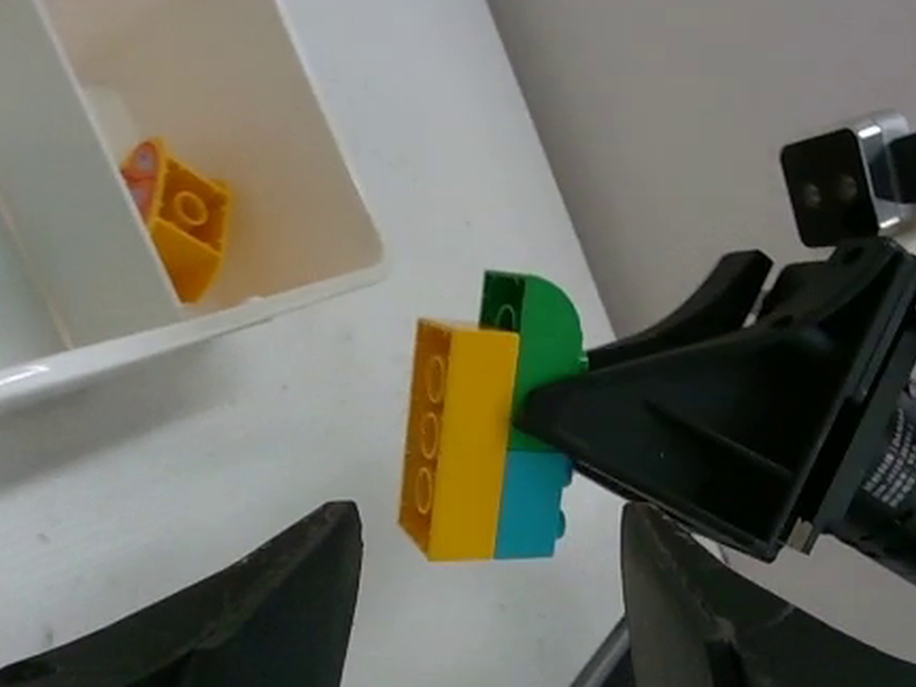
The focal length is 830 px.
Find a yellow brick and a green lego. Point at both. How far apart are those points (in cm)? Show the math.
Yellow brick: at (466, 362), depth ≈ 21.9 cm
Green lego: at (526, 305), depth ≈ 22.4 cm
Gap across the image ≈ 2.2 cm
Depth gap = 22.4 - 21.9 = 0.5 cm
Distance = sqrt(gap across the image^2 + depth gap^2) = sqrt(2.2^2 + 0.5^2) = 2.3 cm
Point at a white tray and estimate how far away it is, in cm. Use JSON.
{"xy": [30, 39], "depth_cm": 26.3}
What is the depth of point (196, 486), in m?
0.341
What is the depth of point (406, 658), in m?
0.413
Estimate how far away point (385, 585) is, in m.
0.416
